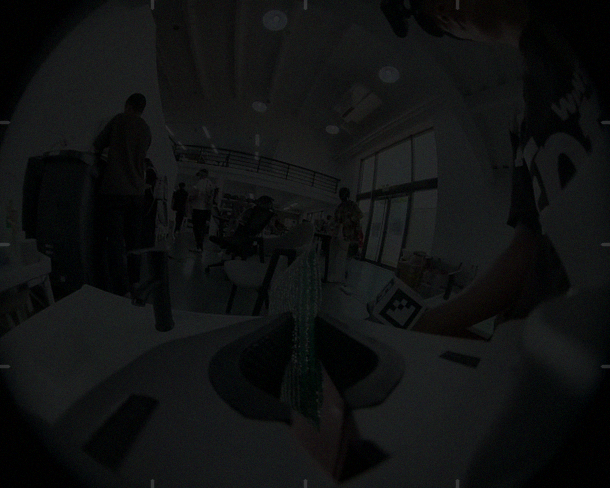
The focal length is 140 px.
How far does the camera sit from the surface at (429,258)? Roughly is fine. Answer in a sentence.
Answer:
As far as I can tell, the surface at (429,258) is 8 ft from the camera.
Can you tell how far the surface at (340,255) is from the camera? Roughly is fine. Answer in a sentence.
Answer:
In this image, the depth of the surface at (340,255) is roughly 7 ft.
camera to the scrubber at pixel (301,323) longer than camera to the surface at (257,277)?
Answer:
No.
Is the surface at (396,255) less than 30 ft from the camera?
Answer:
Yes.
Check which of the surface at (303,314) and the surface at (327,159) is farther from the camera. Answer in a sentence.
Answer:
Measured from the camera, the farther of the surface at (303,314) and the surface at (327,159) is the surface at (327,159).
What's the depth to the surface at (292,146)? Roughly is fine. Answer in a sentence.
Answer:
The distance from the camera to the surface at (292,146) is 17 ft.
